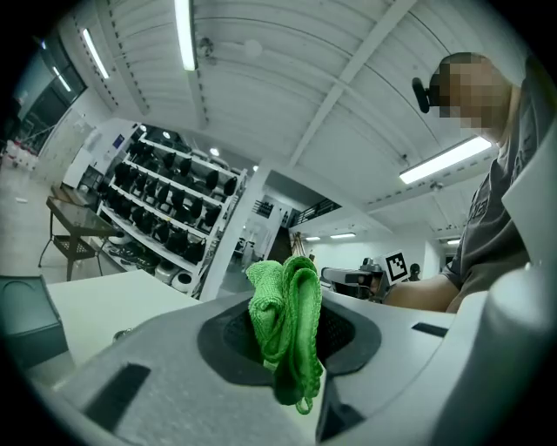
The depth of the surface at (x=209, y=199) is 1.467 m.
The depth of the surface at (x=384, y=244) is 3.140 m.
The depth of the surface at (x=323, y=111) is 1.241 m.
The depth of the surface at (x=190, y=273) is 1.503 m.
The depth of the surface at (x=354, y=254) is 4.017 m.
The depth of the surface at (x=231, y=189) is 1.559 m.
